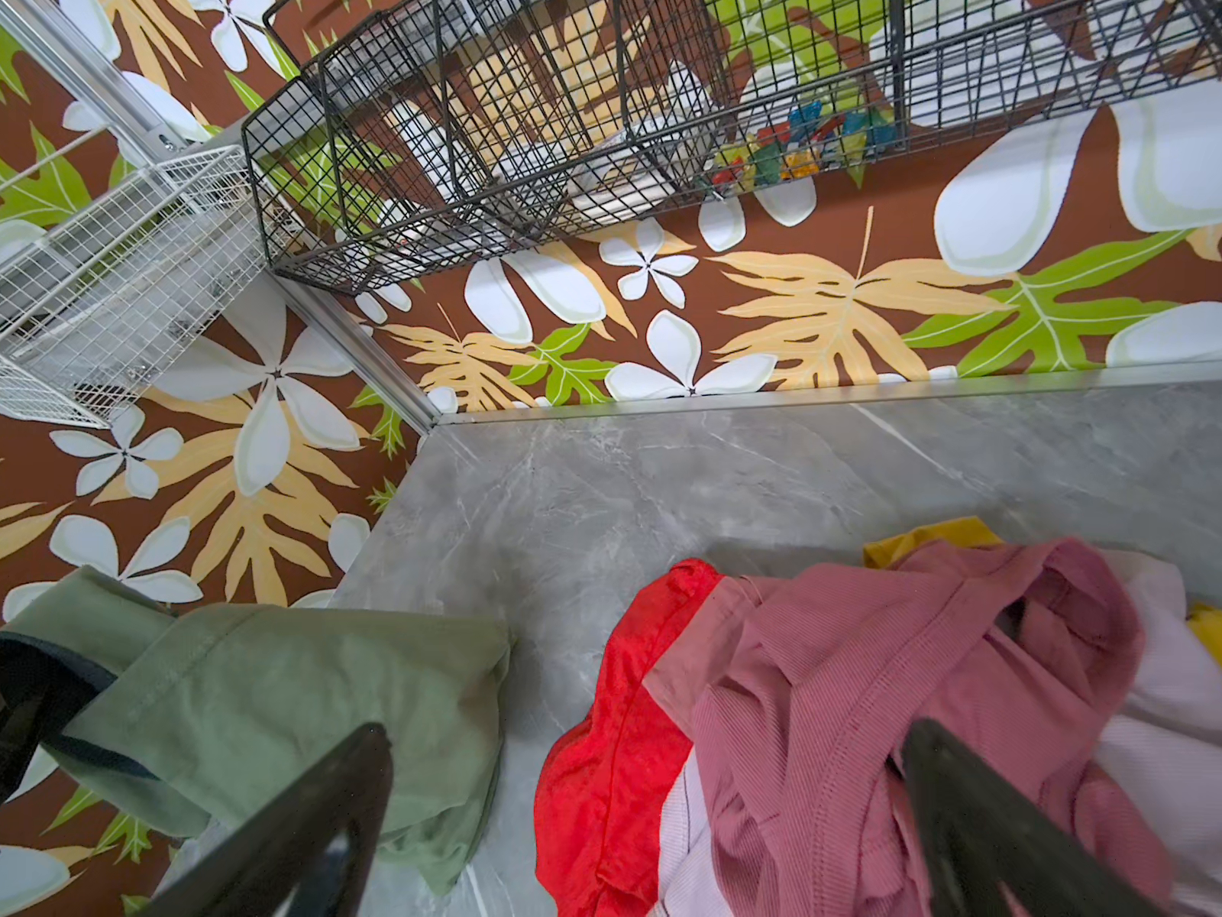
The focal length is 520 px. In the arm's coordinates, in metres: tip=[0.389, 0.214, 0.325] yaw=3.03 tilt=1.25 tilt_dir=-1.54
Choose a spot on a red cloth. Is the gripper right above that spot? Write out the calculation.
Red cloth: at (615, 762)
Where the gripper would land: (809, 871)
Error right in the picture ≈ -0.123 m
Error up in the picture ≈ 0.068 m
Picture right, in the arm's axes = (cos(yaw), sin(yaw)) = (cos(3.03), sin(3.03)) = (-0.994, 0.111)
Picture up, in the arm's axes = (-sin(yaw), cos(yaw)) = (-0.111, -0.994)
Move = error right × picture right + error up × picture up = -0.123 × (-0.994, 0.111) + 0.068 × (-0.111, -0.994) = (0.115, -0.081) m
New position = tip + move = (0.389, 0.214) + (0.115, -0.081) = (0.504, 0.133) m
Length of the move = √(0.115² + (-0.081)²) = 0.141 m
Lined up (within 0.02 m)? 0.141 ≥ 0.02, so no
